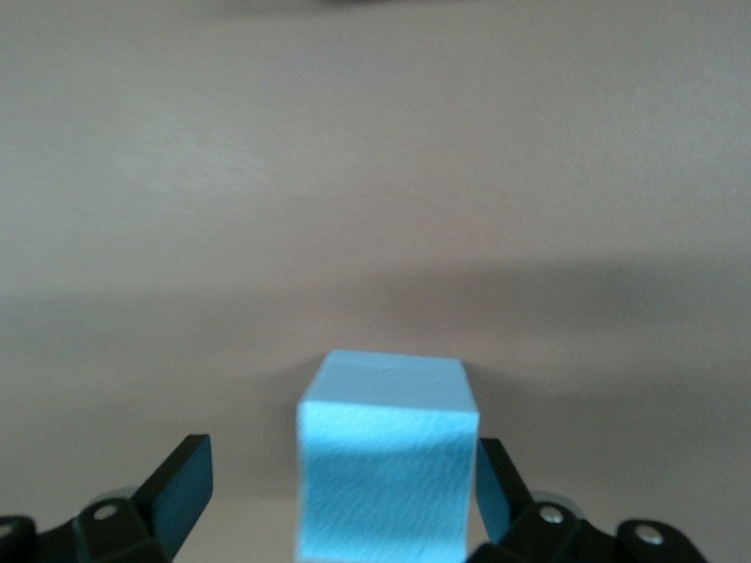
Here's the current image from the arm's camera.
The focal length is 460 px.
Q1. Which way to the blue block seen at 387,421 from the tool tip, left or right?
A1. right

